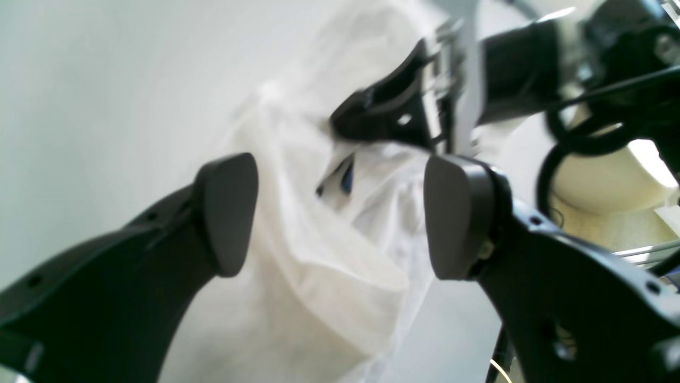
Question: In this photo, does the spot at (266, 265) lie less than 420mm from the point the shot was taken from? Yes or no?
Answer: Yes

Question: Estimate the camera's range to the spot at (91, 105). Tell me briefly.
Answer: Roughly 209mm.

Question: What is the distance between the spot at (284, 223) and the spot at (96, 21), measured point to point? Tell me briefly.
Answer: Best guess: 223mm.

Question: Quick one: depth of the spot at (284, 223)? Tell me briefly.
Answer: Maybe 205mm.

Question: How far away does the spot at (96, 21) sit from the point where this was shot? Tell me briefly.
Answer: Close to 226mm.

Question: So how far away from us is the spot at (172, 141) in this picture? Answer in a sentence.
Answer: The camera is 216mm from the spot at (172, 141).

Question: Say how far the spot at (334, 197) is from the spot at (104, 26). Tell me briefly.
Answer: Somewhere around 229mm.

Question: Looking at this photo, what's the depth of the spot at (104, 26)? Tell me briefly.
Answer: Close to 227mm.

